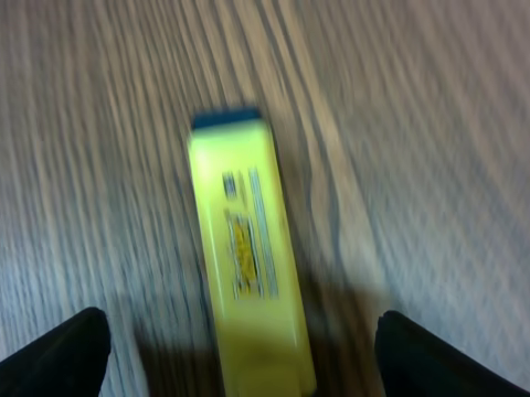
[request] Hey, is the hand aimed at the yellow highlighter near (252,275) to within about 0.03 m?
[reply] Yes
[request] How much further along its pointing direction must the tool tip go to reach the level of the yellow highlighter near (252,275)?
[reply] Around 6 mm
